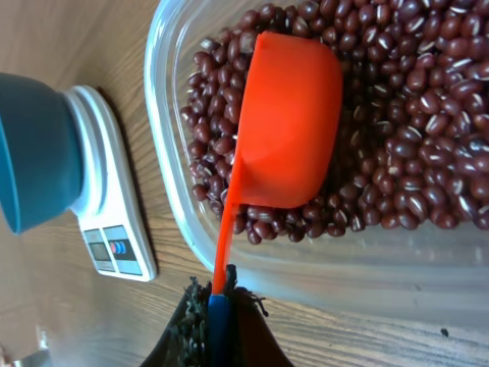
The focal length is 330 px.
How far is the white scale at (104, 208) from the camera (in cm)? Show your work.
Real size ≈ 21.1 cm
Edge pixels: (74, 87), (123, 278)
Size in pixels = √((123 − 74)² + (278 − 87)²) = 197 px
Depth = focal length × real size / size in pixels = 330 × 21.1 / 197 = 35.3 cm
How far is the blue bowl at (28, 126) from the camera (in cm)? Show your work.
Real size ≈ 13.6 cm
Edge pixels: (14, 76), (50, 218)
Size in pixels = √((50 − 14)² + (218 − 76)²) = 146 px
Depth = focal length × real size / size in pixels = 330 × 13.6 / 146 = 30.7 cm
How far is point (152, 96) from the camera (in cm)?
14.1
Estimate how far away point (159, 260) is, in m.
0.329
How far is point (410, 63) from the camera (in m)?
0.116
